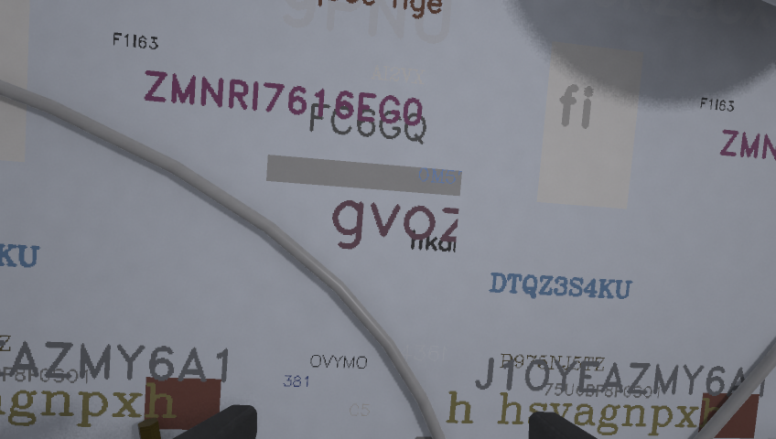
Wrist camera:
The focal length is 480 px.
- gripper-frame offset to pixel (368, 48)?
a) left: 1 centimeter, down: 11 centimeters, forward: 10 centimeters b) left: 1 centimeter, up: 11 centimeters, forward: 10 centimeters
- b)
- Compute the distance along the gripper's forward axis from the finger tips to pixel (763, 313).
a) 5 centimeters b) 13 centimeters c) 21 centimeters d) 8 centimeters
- b)
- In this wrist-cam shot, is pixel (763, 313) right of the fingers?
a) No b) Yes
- b)
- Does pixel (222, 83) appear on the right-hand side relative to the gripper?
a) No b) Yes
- a)
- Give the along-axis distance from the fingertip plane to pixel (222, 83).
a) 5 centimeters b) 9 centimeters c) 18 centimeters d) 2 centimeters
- b)
